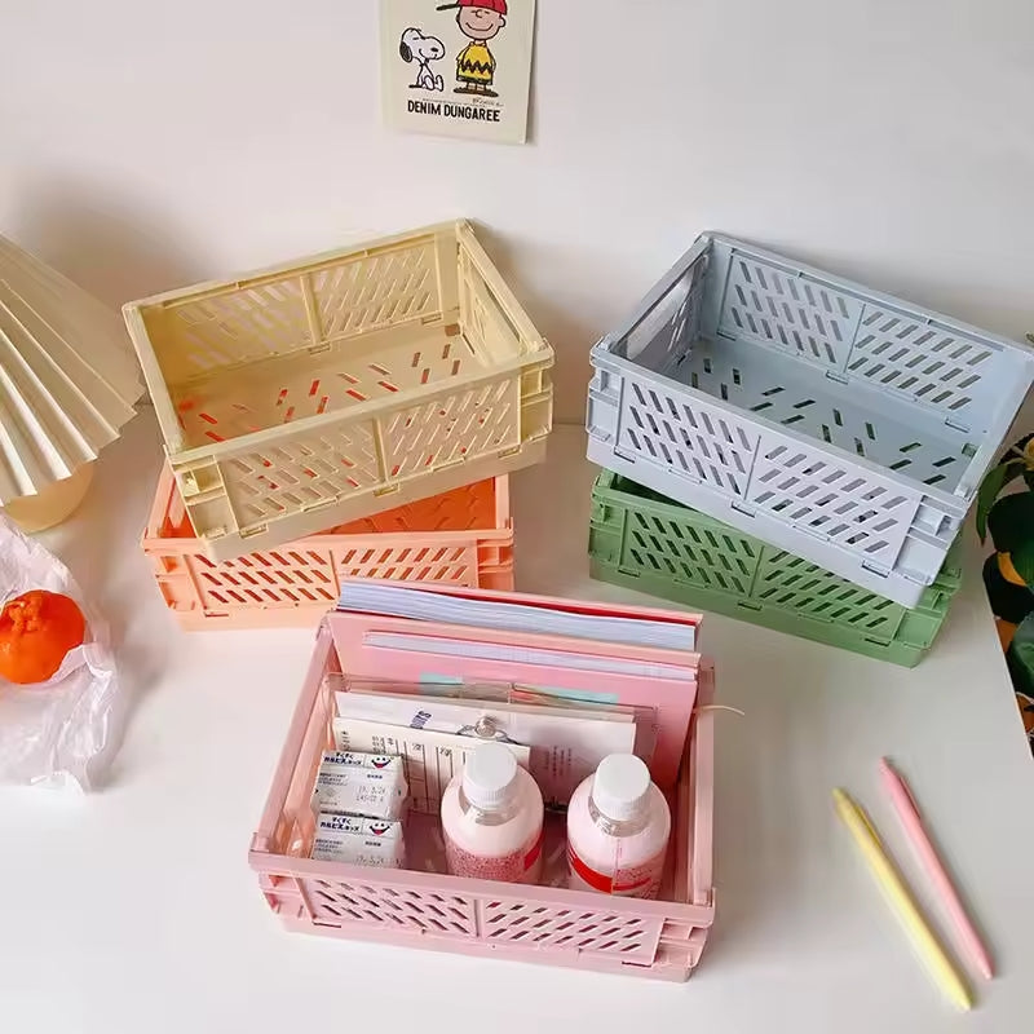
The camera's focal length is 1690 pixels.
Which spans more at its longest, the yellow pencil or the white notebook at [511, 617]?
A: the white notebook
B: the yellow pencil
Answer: A
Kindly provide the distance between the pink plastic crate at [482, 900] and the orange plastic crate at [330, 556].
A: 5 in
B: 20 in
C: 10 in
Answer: C
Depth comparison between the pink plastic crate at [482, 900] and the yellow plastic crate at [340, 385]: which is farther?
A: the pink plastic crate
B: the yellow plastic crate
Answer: B
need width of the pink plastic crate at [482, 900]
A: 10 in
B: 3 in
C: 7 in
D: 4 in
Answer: A
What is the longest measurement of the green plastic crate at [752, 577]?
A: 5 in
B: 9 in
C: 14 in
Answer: B
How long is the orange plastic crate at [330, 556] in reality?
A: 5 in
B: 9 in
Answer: B
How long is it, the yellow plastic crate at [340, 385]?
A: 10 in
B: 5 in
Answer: A
